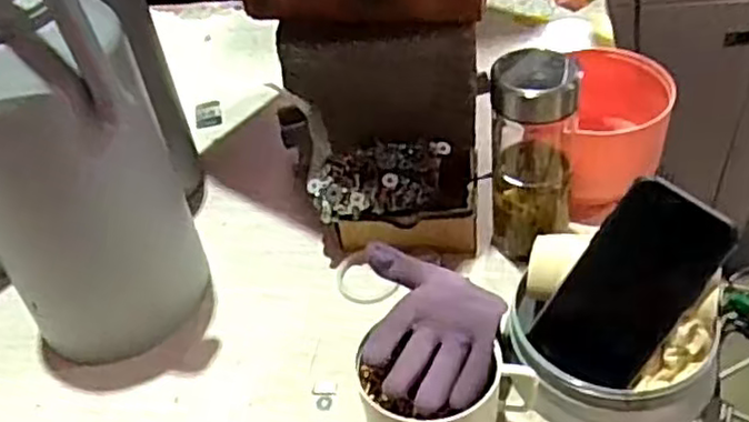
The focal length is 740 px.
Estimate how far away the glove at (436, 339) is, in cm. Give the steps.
Opposite edges: (426, 261), (426, 415)
Actual size ~ 11.8 cm
Apparent size = 415 - 261 = 154 px
Depth = focal length * actual size / apparent size = 740 * 11.8 / 154 = 56.7 cm
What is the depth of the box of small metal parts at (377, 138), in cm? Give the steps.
Opposite edges: (351, 26), (350, 253)
Actual size ~ 22.0 cm
Apparent size = sqrt((351 - 350)**2 + (253 - 26)**2) = 227 px
Depth = focal length * actual size / apparent size = 740 * 22.0 / 227 = 71.7 cm
